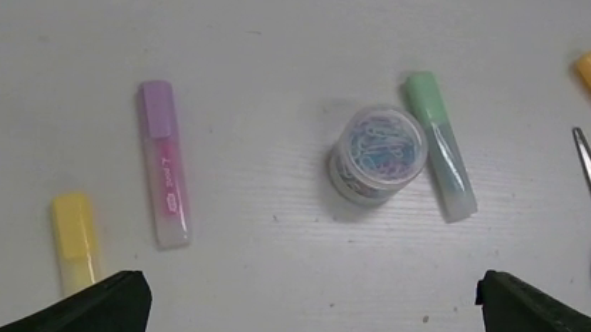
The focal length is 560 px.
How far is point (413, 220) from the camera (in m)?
0.42
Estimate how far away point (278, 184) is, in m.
0.40
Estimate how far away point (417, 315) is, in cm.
40.5
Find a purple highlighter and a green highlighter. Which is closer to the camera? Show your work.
Purple highlighter: at (155, 96), depth ~ 38.7 cm
Green highlighter: at (425, 100), depth ~ 43.0 cm
Depths: 38.7 < 43.0
Answer: purple highlighter
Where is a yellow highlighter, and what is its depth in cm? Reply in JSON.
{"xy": [73, 217], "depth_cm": 35.7}
